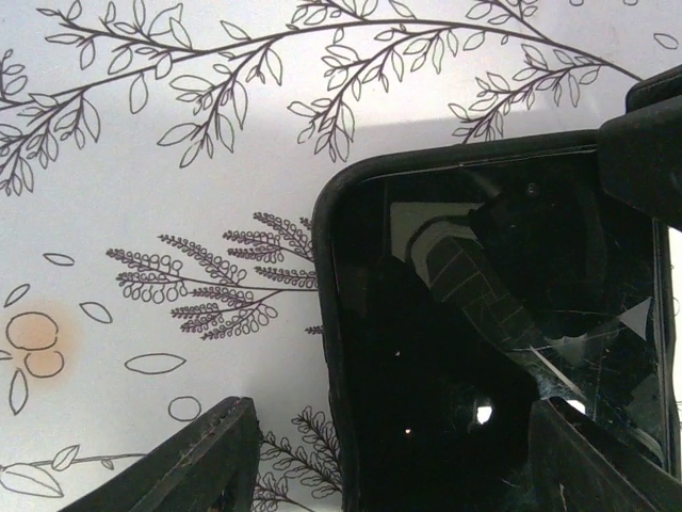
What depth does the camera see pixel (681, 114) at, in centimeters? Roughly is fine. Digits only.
7
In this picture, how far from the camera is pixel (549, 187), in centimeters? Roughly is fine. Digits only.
9
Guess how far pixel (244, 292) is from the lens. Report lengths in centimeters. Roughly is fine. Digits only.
10
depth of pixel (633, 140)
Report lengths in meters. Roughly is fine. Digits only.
0.08
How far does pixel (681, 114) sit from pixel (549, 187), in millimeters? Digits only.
26
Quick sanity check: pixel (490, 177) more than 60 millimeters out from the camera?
Yep
